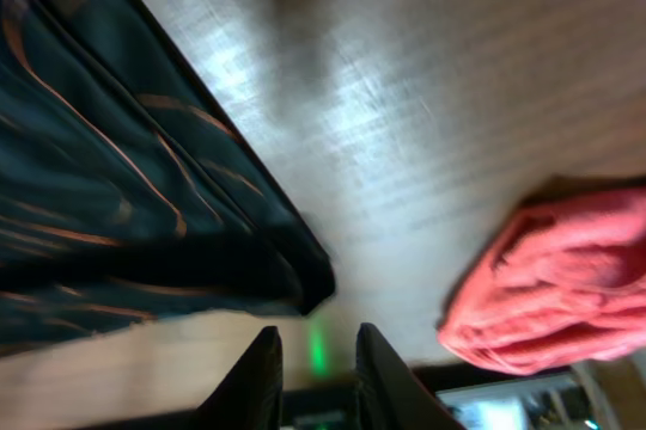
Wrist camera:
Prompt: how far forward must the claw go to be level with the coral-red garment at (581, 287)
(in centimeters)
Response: 6.2 centimeters

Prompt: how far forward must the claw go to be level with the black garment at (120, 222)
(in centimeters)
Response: 4.3 centimeters

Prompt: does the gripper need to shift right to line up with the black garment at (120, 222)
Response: nope

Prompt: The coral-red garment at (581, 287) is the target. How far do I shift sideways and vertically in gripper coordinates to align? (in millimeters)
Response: right 110 millimeters, down 24 millimeters

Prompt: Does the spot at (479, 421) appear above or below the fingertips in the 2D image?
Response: below

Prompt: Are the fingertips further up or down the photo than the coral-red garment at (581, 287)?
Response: down

